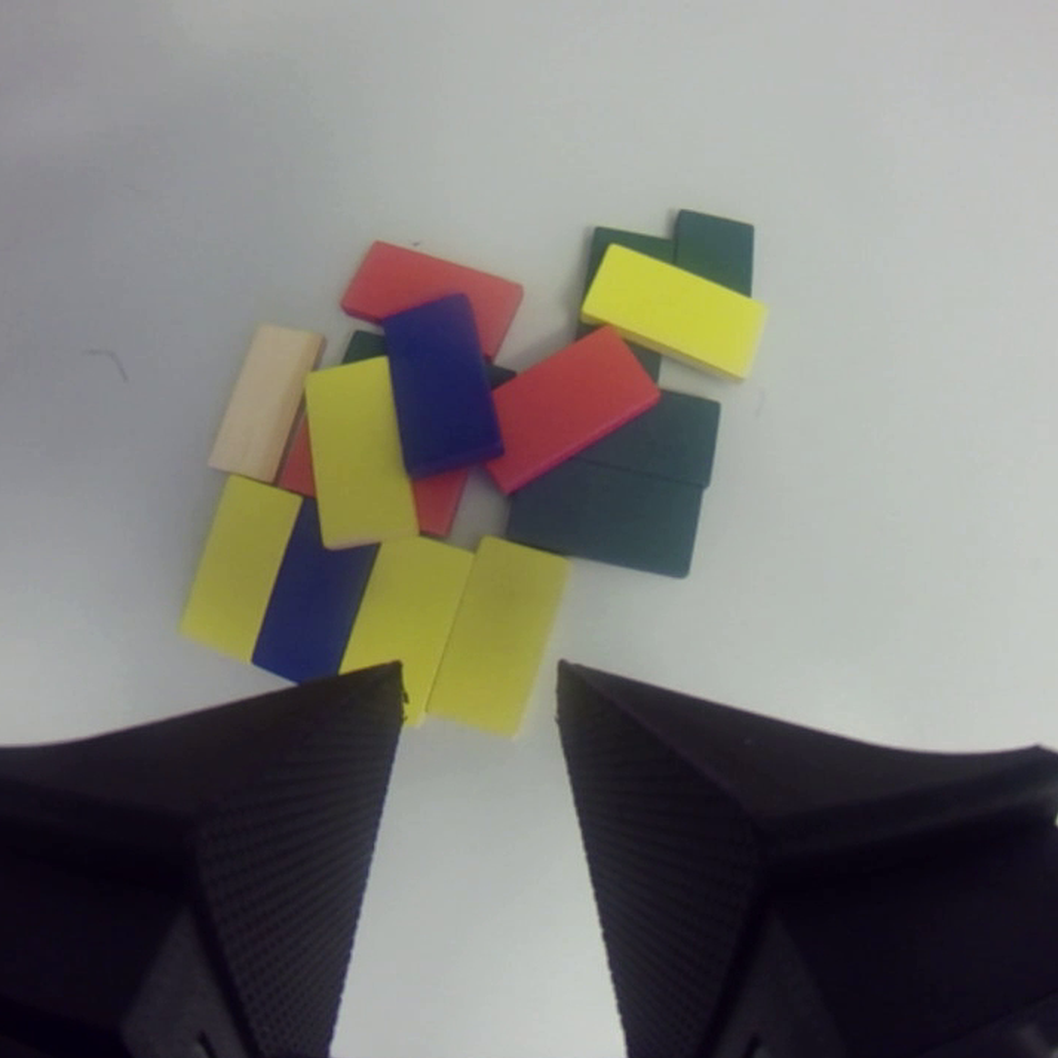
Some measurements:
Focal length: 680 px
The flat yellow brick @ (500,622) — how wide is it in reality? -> Looks like 0.8in.
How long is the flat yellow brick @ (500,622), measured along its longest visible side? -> I'd put the flat yellow brick @ (500,622) at 1.6in.
